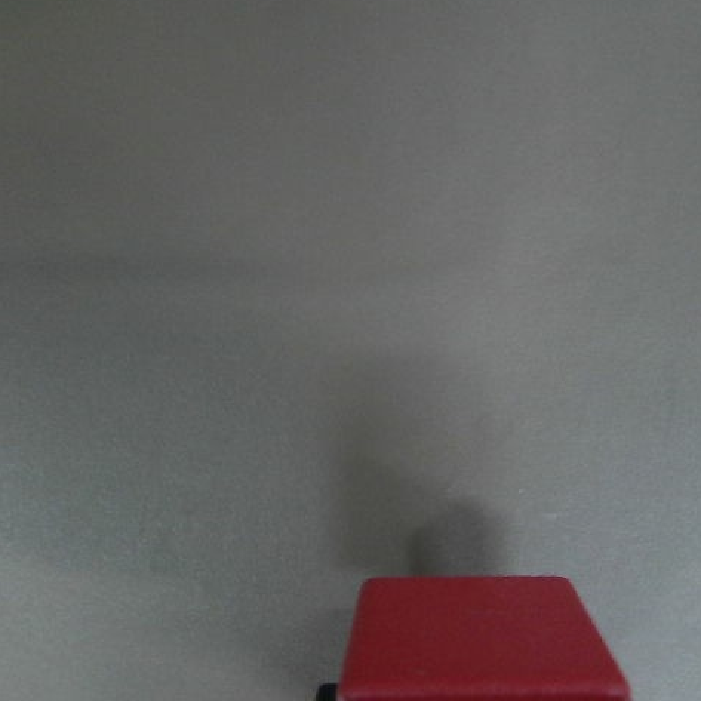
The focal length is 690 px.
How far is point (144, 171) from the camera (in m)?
0.167
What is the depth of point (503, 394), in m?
0.179
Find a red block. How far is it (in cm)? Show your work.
Location: (432, 638)
Endpoints: (350, 638), (600, 638)
Size in pixels = 600 - 350 = 250 px
True size: about 4.6 cm
Distance from the camera = focal length * true size / size in pixels = 690 * 4.6 / 250 = 12.7 cm
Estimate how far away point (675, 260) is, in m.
0.179
